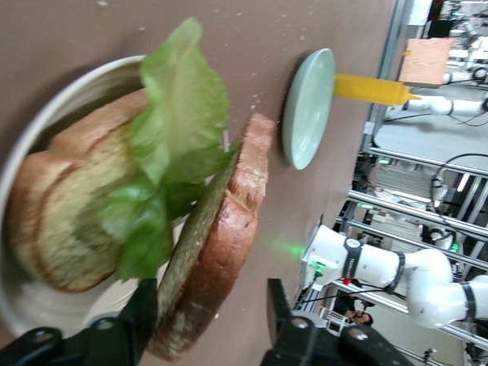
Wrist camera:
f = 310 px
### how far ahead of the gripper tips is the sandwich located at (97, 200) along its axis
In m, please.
0.013 metres

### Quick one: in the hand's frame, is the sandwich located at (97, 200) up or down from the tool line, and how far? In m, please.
0.047 metres up

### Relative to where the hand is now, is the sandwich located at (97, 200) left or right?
left

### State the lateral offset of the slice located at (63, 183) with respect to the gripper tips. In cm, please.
6.9 centimetres to the left

